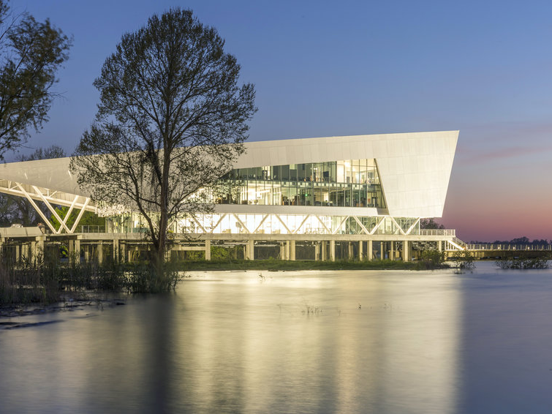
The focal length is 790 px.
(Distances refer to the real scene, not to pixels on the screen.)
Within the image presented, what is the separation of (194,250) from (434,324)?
58.9 m

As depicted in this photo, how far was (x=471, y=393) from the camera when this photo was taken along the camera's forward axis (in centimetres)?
1060

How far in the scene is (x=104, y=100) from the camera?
3853cm

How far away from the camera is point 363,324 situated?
20.8 metres

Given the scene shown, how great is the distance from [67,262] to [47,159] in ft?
143

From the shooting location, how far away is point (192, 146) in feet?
128

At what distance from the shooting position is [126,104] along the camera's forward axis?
38.5m

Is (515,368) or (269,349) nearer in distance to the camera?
(515,368)

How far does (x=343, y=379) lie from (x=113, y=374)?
11.9 ft

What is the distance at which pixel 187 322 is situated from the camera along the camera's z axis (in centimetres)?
2140

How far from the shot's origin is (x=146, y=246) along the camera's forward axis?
4496cm

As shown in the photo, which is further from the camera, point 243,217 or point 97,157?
point 243,217

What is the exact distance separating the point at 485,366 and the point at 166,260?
2762 cm

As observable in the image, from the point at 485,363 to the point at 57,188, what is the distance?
223 feet

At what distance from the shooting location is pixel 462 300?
1207 inches

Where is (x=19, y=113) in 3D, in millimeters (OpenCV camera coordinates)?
(-8160, -2946, 25730)

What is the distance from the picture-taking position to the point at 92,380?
38.5 ft

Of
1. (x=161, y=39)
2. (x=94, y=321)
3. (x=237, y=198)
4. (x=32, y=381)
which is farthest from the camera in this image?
(x=237, y=198)

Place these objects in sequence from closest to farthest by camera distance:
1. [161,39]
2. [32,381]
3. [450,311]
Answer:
[32,381] → [450,311] → [161,39]

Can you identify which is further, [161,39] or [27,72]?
[161,39]

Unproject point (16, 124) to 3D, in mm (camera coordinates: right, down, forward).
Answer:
(-8284, -2606, 25810)

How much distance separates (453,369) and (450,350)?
262 cm

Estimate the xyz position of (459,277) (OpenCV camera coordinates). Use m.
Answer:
(12.90, 4.96, 54.57)
